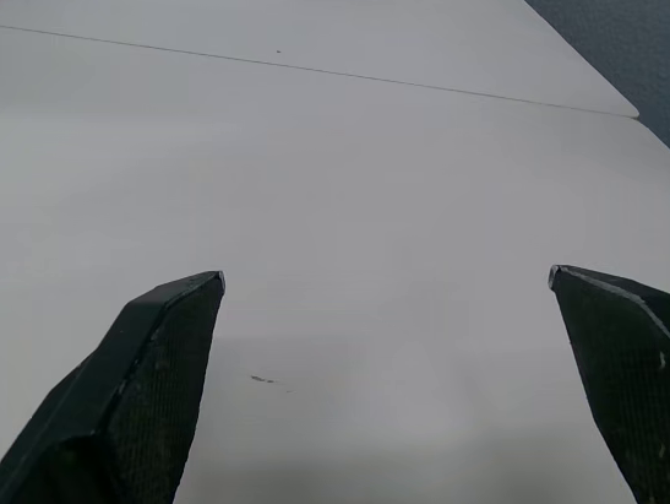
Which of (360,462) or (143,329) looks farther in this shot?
(360,462)

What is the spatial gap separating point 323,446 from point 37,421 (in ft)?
0.246

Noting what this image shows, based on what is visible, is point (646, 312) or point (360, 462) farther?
point (360, 462)

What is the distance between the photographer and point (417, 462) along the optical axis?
0.404 ft

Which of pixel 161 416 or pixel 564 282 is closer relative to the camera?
pixel 161 416

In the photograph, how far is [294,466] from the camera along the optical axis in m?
0.113

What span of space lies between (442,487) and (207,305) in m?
0.075

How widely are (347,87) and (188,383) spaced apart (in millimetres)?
219

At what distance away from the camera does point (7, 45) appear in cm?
23.4

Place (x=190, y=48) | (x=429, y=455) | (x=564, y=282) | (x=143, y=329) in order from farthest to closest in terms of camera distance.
(x=190, y=48), (x=429, y=455), (x=564, y=282), (x=143, y=329)

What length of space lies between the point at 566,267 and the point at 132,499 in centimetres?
8.6

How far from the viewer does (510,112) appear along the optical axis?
28.9 centimetres

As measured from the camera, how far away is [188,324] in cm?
8.0

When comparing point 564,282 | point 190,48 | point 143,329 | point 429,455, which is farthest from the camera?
point 190,48

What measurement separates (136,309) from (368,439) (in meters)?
0.075

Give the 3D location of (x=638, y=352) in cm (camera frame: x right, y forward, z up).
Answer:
(4.6, 7.3, -1.5)

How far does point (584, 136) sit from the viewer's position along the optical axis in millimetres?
286

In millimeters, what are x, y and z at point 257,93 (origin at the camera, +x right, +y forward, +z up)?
(-39, 244, 80)

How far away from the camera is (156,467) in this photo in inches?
2.71

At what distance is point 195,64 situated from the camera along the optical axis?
0.253m

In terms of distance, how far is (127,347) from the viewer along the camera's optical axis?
0.216 ft

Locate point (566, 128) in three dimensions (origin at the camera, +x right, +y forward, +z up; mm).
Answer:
(141, 289, 75)
